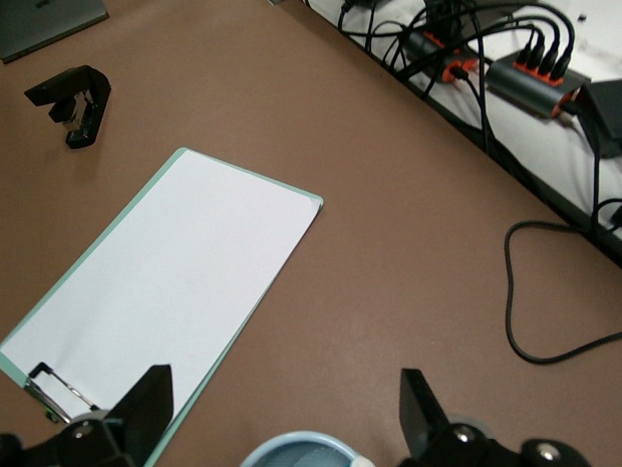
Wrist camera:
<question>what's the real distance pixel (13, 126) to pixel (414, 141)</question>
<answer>About 61.5 centimeters.</answer>
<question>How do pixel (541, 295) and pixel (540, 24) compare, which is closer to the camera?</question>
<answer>Pixel (541, 295).</answer>
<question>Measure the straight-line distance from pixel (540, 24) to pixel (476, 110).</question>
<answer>About 15.6 centimeters.</answer>
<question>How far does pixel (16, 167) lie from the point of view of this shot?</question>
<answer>About 55.4 centimeters.</answer>
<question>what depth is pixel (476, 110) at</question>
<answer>About 46.1 centimeters.</answer>
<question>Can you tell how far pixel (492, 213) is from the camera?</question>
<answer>About 37.6 centimeters.</answer>
